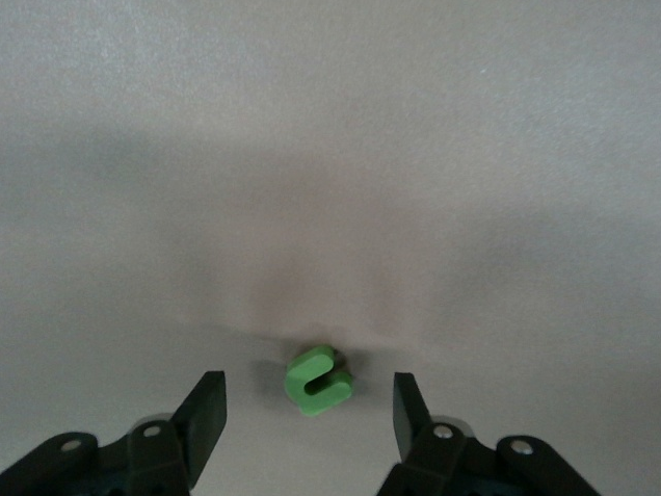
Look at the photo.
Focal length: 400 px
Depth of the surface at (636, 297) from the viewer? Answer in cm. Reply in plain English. The camera is 15.6 cm from the surface at (636, 297).
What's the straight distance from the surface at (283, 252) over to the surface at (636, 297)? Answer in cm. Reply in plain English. About 14.0 cm.
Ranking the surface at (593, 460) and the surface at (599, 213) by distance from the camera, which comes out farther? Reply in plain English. I think the surface at (593, 460).
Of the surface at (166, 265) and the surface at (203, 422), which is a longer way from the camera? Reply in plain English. Probably the surface at (166, 265).
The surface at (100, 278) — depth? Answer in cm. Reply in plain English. 16.2 cm.
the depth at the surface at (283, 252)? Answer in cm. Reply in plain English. Roughly 15.7 cm.
